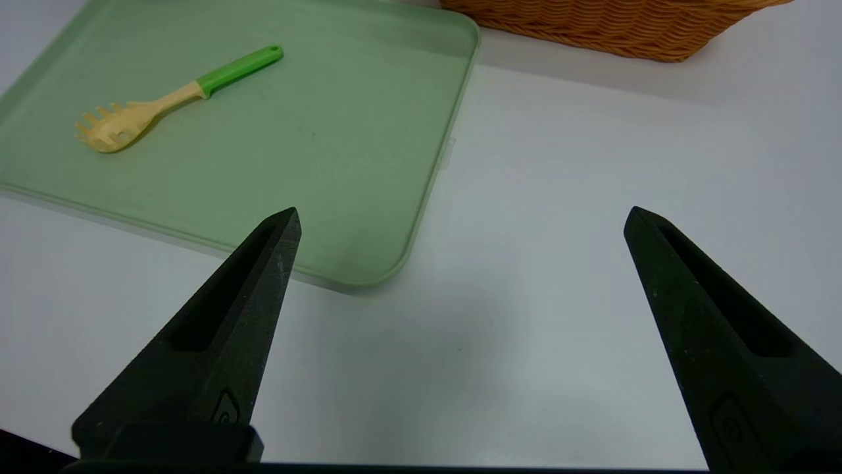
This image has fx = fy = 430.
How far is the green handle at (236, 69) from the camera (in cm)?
37.2
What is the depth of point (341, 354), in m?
0.271
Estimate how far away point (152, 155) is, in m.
0.342
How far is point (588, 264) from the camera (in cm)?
28.8
